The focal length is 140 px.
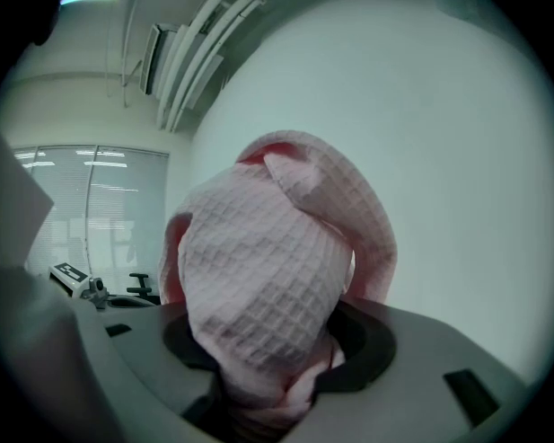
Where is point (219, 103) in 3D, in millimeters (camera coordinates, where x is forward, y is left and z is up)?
(975, 535, 1099)

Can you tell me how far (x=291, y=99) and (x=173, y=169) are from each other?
6.512ft

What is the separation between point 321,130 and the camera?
34.4 cm

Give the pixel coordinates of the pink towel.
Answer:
(268, 279)

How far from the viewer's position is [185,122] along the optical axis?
1.67 m

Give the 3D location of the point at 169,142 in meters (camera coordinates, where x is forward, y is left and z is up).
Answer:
(1.544, 1.612, 1.186)

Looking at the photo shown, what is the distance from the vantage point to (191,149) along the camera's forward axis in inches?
65.08

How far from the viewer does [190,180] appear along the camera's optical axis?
1.51 meters

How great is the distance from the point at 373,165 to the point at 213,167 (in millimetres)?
1001

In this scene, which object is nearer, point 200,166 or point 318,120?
point 318,120

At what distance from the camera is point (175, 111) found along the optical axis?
1.21 m

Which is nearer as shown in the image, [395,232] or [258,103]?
[395,232]

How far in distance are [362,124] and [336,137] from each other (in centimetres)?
7.7

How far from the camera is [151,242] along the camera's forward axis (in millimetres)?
1400

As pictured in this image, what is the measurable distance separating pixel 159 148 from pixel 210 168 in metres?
1.42

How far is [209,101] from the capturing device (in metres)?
1.42

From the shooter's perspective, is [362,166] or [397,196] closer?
[397,196]

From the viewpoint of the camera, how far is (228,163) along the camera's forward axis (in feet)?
2.44
